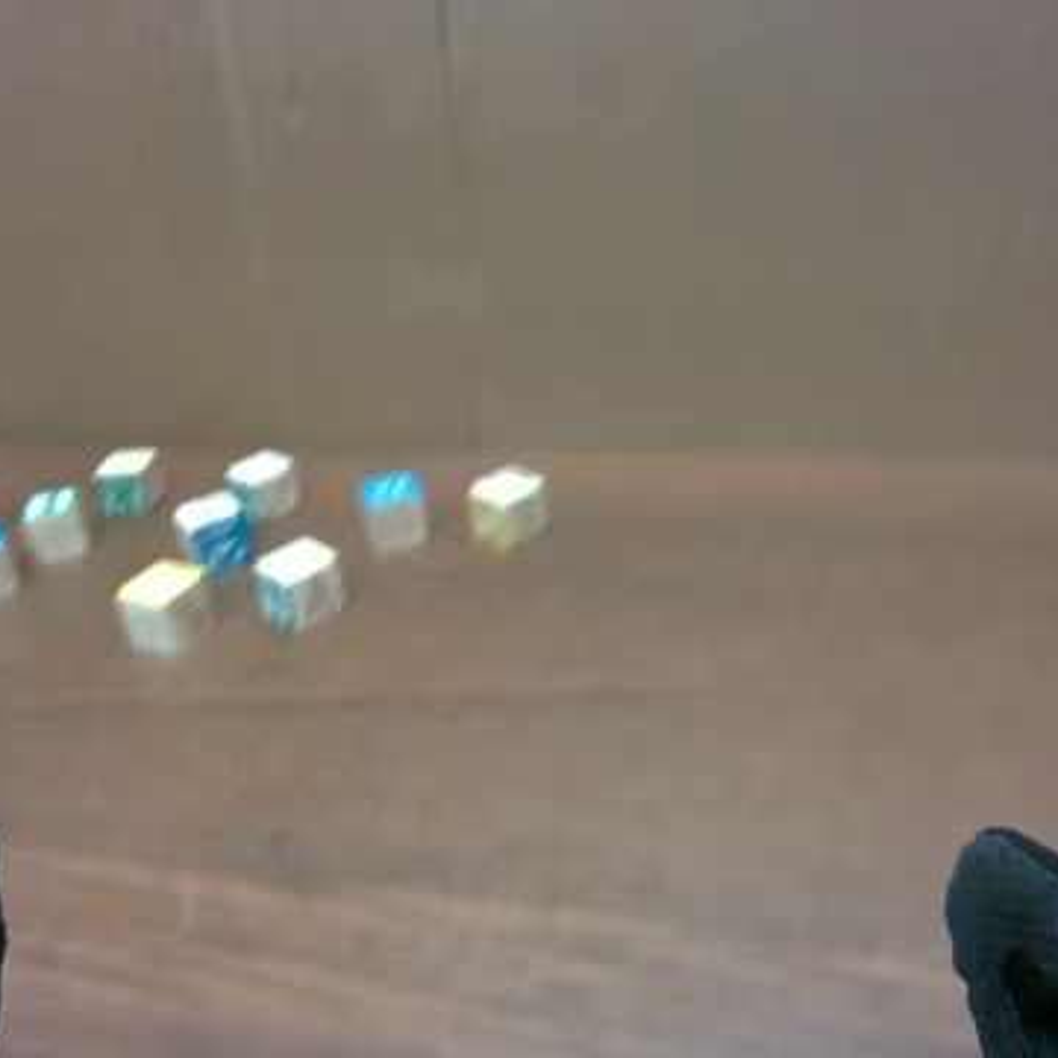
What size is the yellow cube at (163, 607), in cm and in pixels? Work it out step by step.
True size: about 4.7 cm
Edges: (163, 559), (163, 656)
Size in pixels = 656 - 559 = 97 px
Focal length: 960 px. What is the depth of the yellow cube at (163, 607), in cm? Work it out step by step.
Distance = focal length * true size / size in pixels = 960 * 4.7 / 97 = 46.5 cm
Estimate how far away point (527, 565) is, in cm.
50.9
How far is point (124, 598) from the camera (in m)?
0.45
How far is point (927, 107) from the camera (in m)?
0.51
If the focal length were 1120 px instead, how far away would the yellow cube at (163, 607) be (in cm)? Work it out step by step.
Distance = focal length * true size / size in pixels = 1120 * 4.7 / 97 = 54.3 cm
